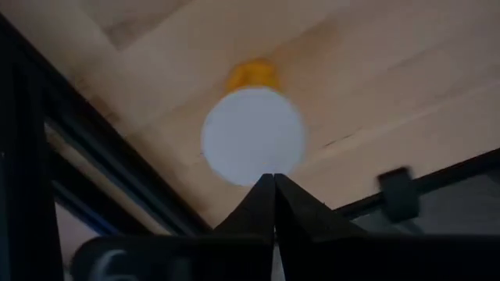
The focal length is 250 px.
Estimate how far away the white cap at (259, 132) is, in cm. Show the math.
Physical size ~ 4.5 cm
Edge pixels: (203, 151), (300, 119)
Size in pixels = sqrt((300 - 203)**2 + (151 - 119)**2) = 102 px
Depth = focal length * physical size / size in pixels = 250 * 4.5 / 102 = 11.0 cm
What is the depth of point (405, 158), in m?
0.197
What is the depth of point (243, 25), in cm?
14.7
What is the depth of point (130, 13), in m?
0.144
